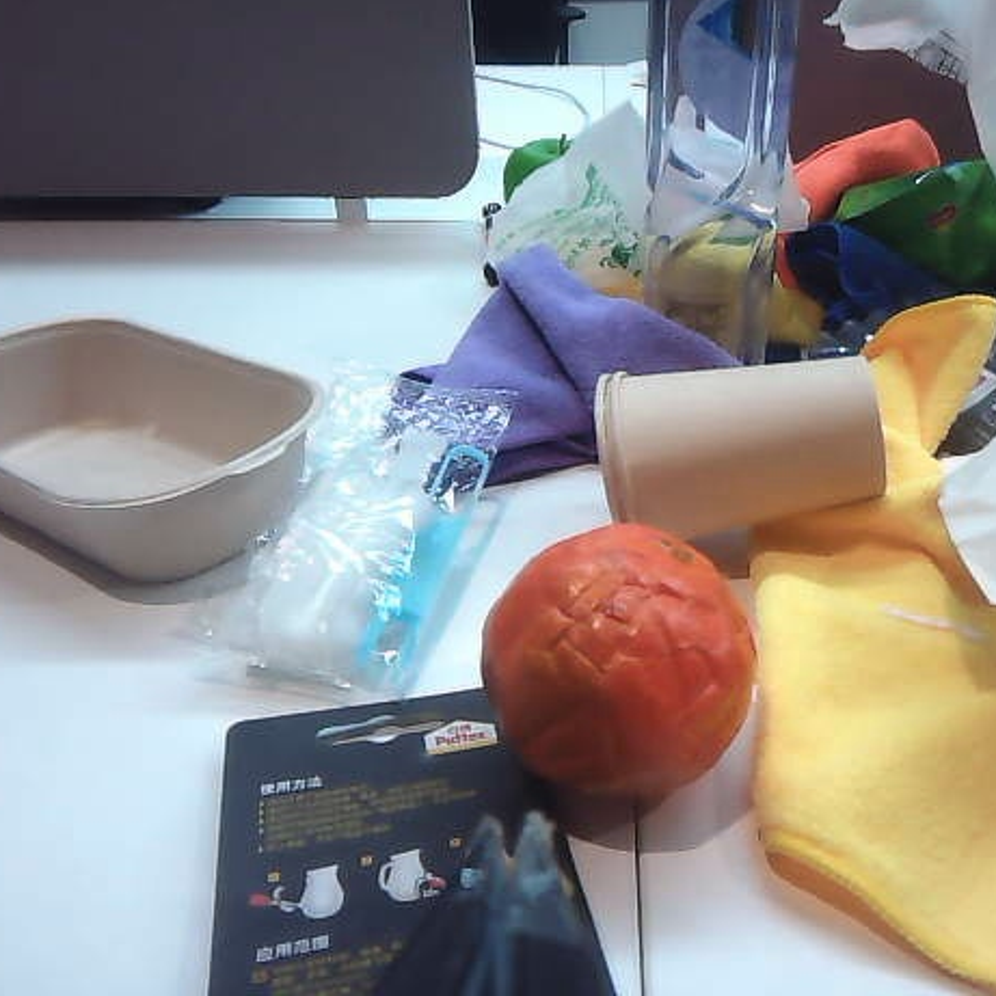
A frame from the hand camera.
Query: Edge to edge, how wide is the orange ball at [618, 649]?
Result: 7.1 cm.
